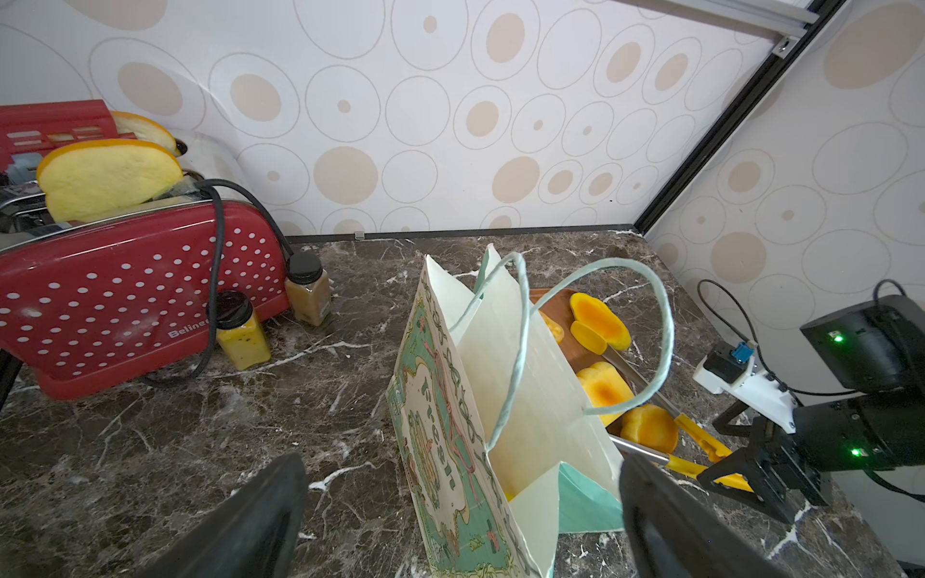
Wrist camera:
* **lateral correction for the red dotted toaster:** 33 centimetres left
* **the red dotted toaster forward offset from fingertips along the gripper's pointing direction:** 21 centimetres
